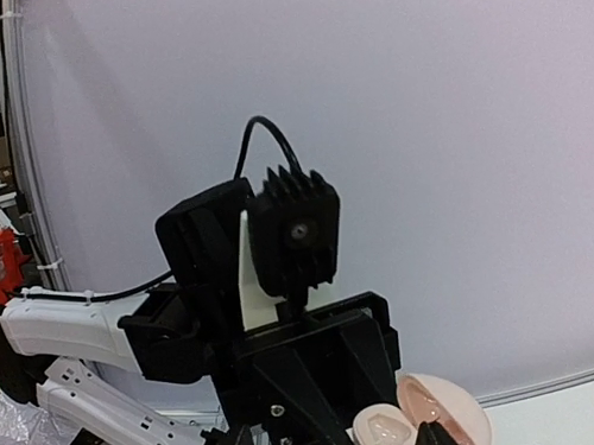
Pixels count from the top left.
Let me know the depth of pixel <310, 49>. Give it in metres.
0.448
Quick check: how far is pixel <310, 49> from the case at <390, 444>? Give it in metres.
0.431
Distance between pixel <25, 48> and pixel <177, 329> please
Give it in metres.
0.465
how much behind the case at <390, 444> is pixel <415, 355>
Give it in metres.
0.478
By what amount is pixel <177, 329> deeper than pixel <463, 421>? Give it in metres.
0.163
What's the depth of pixel <188, 172> in this frame? Give it in metres.
0.501
